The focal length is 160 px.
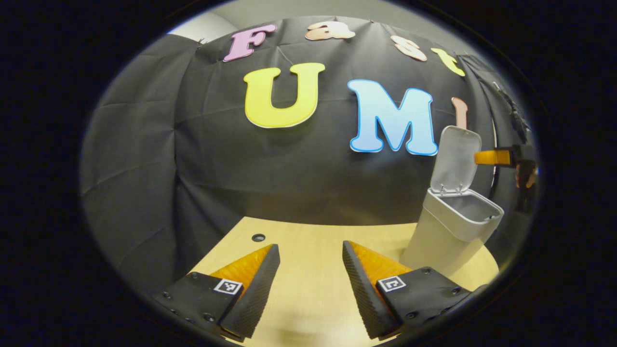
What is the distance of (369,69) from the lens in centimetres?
43.8

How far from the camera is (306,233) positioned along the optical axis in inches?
23.96

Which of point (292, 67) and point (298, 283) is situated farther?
point (292, 67)

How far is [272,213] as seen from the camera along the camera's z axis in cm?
66.3

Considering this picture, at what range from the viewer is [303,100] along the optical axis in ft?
1.676

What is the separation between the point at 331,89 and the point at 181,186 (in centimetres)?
99.6

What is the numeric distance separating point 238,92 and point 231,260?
0.763 metres

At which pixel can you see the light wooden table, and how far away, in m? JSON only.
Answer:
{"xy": [313, 260], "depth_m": 0.452}

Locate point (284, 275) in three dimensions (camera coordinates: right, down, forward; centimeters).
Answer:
(-7.3, 34.3, 38.0)

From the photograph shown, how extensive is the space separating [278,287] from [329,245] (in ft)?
0.883

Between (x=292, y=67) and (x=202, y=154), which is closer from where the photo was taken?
(x=292, y=67)

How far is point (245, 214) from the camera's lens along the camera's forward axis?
68.7cm

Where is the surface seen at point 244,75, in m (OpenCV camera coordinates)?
(-0.292, -0.525, 0.506)

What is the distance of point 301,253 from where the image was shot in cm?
48.9

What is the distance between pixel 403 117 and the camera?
47.1 centimetres

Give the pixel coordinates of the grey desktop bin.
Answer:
(446, 231)

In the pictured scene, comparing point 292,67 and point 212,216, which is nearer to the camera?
point 292,67

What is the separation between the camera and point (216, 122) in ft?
1.899

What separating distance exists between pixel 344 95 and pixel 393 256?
0.698 meters
